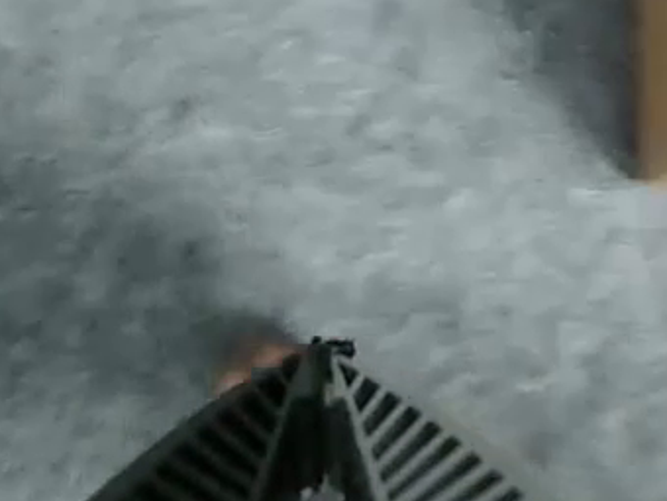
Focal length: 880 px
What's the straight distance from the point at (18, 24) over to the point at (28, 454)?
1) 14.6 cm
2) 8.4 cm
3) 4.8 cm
2) 8.4 cm

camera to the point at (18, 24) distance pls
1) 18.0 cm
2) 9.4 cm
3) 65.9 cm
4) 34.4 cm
1) 18.0 cm

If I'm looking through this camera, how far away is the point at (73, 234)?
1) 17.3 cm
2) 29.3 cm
1) 17.3 cm

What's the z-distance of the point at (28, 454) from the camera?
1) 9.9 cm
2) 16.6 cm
2) 16.6 cm

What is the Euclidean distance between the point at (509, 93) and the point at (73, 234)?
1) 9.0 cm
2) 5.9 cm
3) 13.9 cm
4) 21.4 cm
1) 9.0 cm

